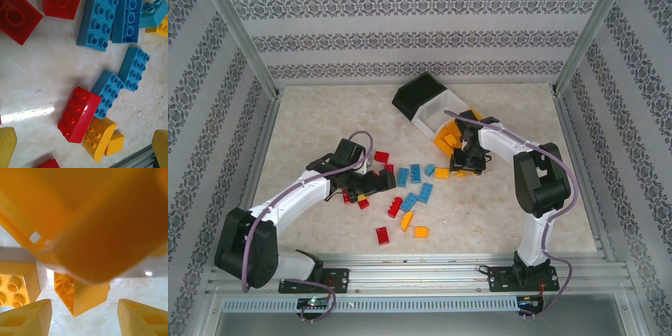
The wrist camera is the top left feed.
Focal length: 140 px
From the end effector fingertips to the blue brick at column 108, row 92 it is 0.102m.
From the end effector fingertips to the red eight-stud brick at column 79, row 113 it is 0.069m.
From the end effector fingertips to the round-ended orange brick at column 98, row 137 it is 0.106m.
